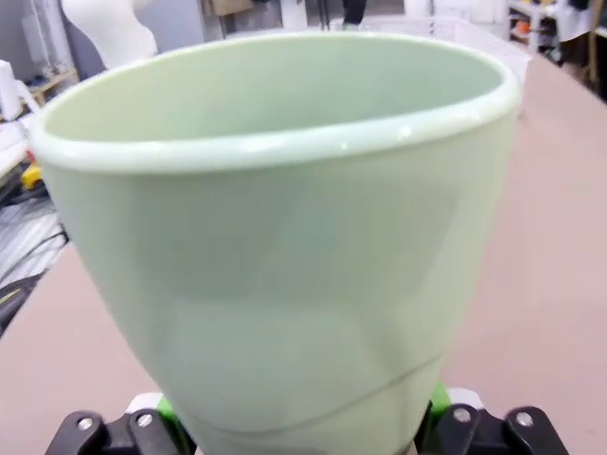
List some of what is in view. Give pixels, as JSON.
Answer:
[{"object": "cup", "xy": [279, 239]}]

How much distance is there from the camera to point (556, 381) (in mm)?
177

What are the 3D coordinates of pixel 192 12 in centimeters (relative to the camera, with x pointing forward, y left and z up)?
(323.3, 96.2, 188.0)

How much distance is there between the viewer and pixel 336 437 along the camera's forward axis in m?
0.074

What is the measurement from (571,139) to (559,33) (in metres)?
1.916

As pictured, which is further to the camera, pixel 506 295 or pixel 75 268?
pixel 75 268

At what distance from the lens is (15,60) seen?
2538 mm

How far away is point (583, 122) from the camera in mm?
407

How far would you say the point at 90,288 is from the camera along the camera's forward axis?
279 millimetres

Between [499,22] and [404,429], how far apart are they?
400.3cm

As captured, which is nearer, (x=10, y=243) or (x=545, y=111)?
(x=545, y=111)

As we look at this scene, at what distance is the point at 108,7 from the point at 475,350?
2.361 feet

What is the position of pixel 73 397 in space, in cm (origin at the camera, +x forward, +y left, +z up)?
(20.2, 13.3, -9.8)

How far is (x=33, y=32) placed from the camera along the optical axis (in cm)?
263.2

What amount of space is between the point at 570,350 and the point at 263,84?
20.6cm

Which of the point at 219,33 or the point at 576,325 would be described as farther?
the point at 219,33

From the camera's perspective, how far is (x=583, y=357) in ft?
0.602

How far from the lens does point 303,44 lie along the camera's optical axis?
0.104m
